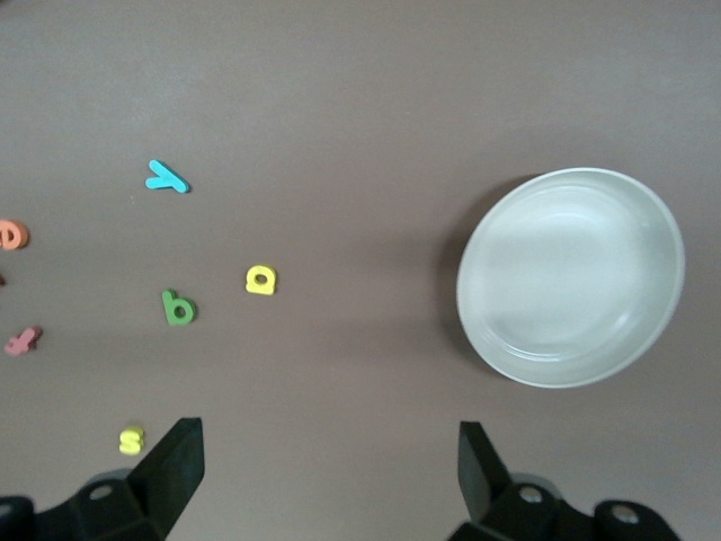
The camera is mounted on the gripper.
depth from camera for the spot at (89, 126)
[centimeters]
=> around 35.5 centimetres
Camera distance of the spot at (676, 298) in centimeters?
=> around 38.1 centimetres
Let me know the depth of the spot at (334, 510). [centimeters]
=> around 45.3 centimetres
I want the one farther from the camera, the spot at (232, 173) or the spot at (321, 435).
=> the spot at (321, 435)
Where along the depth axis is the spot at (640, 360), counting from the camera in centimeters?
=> around 42.1 centimetres
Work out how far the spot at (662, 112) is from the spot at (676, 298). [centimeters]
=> around 16.1 centimetres
